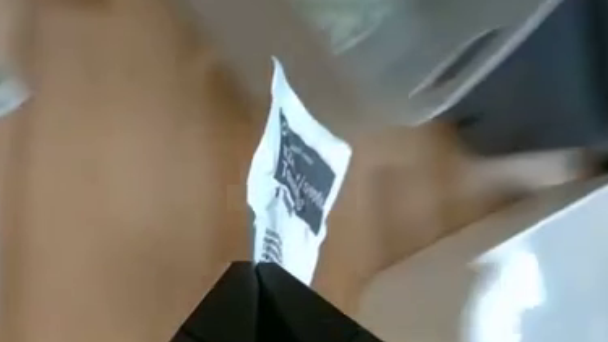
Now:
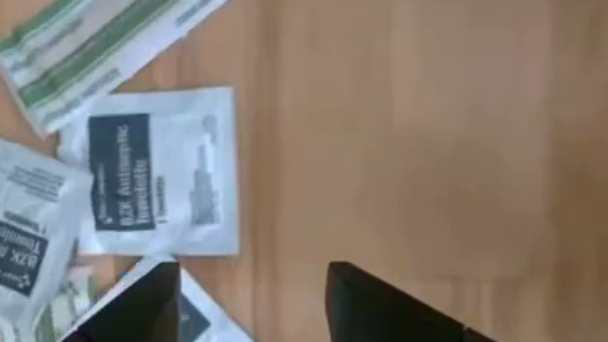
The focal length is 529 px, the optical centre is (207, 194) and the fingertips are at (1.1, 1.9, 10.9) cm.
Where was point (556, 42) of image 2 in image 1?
[213, 172]
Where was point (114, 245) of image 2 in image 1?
out of view
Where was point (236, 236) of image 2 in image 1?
out of view
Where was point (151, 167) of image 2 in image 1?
out of view
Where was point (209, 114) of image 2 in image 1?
out of view
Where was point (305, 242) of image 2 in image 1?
[49, 313]
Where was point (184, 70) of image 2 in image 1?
out of view
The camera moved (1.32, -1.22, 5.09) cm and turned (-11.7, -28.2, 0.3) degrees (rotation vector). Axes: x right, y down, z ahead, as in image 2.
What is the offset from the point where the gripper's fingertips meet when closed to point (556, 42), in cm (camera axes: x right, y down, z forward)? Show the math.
Same point in image 1: (213, 172)
Lens distortion: too large to triangulate
Depth ≈ 14.8 cm
Right of the camera = (x - centre x) · depth / focal length = (556 - 207) · 14.8 / 529 = 9.8 cm
Down from the camera = (y - centre y) · depth / focal length = (42 - 194) · 14.8 / 529 = -4.3 cm
From the fingertips = (right, down, depth) - fingertips = (9.8, -4.3, 14.8) - (1.1, 1.9, 10.9) = (8.7, -6.2, 3.9) cm
Between the fingers? no
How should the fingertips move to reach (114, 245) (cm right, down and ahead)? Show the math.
Same point in image 1: out of view, so can't triangulate
Depth ≈ 16.6 cm
Right of the camera = (x - centre x) · depth / focal length = (114 - 207) · 16.6 / 529 = -2.9 cm
Down from the camera = (y - centre y) · depth / focal length = (245 - 194) · 16.6 / 529 = 1.6 cm
From the fingertips = (right, down, depth) - fingertips = (-2.9, 1.6, 16.6) - (1.1, 1.9, 10.9) = (-4.0, -0.3, 5.7) cm
Between the fingers? no
